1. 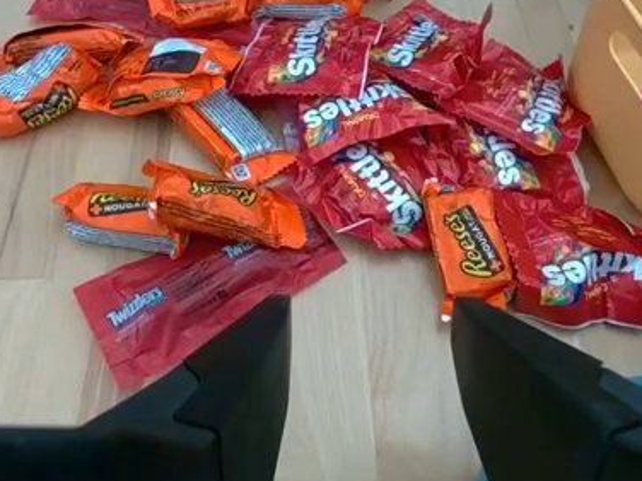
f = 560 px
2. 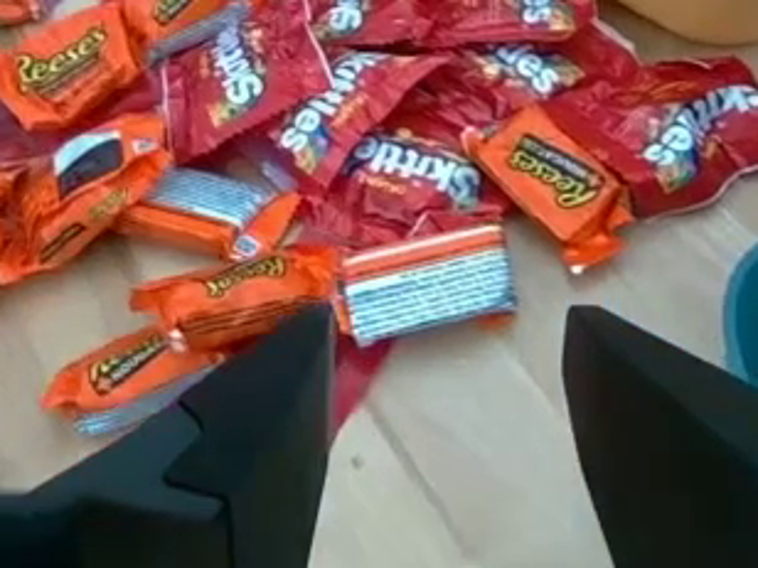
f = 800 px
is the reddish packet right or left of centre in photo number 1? right
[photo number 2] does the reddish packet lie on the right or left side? right
